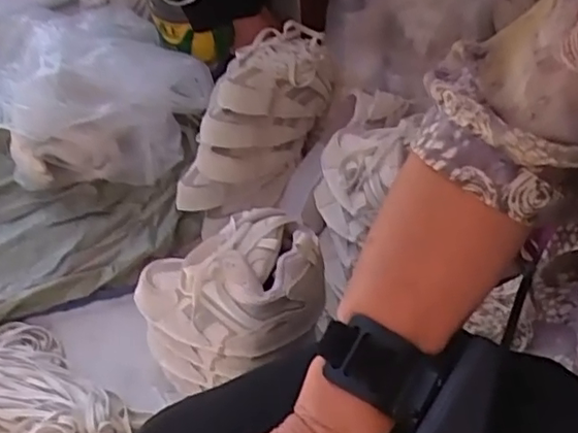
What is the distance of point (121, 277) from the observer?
98.9 cm

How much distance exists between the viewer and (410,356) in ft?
1.01

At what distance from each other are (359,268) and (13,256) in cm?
81.0

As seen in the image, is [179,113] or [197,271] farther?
[179,113]

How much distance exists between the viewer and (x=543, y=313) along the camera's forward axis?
0.33 m

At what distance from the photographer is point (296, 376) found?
0.43 metres

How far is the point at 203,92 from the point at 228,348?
2.208 feet

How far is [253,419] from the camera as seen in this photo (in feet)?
1.38

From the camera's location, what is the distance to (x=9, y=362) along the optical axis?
2.729ft

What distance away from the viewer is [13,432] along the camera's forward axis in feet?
2.51

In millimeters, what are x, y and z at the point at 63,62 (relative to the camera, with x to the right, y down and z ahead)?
(-382, -261, 1049)

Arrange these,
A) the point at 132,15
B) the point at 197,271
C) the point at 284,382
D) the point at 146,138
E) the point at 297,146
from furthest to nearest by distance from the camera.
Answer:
the point at 132,15, the point at 146,138, the point at 297,146, the point at 197,271, the point at 284,382

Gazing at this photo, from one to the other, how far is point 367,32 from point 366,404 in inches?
33.26

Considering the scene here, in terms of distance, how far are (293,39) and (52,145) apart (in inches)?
17.05

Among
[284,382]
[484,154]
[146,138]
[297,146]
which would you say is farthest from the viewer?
[146,138]

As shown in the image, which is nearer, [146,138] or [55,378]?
[55,378]

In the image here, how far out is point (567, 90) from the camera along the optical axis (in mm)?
259

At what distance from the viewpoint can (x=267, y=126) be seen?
0.86m

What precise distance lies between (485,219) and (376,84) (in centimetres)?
76.3

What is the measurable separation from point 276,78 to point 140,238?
328 mm

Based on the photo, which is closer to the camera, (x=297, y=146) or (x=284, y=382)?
(x=284, y=382)

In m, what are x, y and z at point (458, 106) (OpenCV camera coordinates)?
(0.081, -0.052, 0.294)

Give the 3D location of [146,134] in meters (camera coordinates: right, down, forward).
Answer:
(-0.245, -0.141, 1.062)
